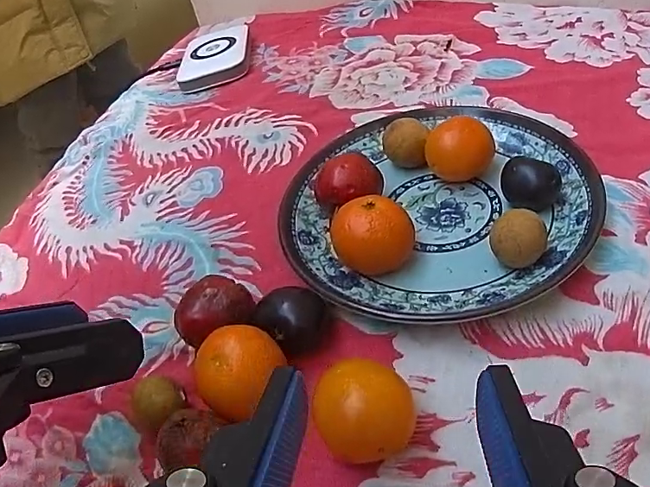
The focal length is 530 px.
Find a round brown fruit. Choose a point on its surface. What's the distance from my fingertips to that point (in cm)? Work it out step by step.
Where the fingertips would meet: at (400, 390), depth ≈ 12.9 cm
Round brown fruit: at (520, 234), depth ≈ 20.2 cm
Ahead = object depth - fingertip depth = 20.2 - 12.9 = 7.3 cm
Right of the fingertips ≈ 4.7 cm
Down from the fingertips ≈ -4.0 cm
Straight-line distance = √(ahead² + right² + down²) = √(7.3² + 4.7² + (-4.0)²) = 9.6 cm
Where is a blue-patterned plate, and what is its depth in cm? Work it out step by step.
Location: (453, 276)
Edge pixels: (278, 226), (605, 203)
Size in the image = √((605 - 278)² + (226 - 203)²) = 328 px
Physical size ≈ 14.6 cm
Depth = focal length · physical size / size in the image = 530 · 14.6 / 328 = 23.6 cm
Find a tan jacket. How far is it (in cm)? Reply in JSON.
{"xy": [35, 23], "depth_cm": 70.1}
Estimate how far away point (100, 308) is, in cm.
23.8
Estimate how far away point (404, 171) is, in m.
0.273
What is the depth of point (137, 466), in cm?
17.3
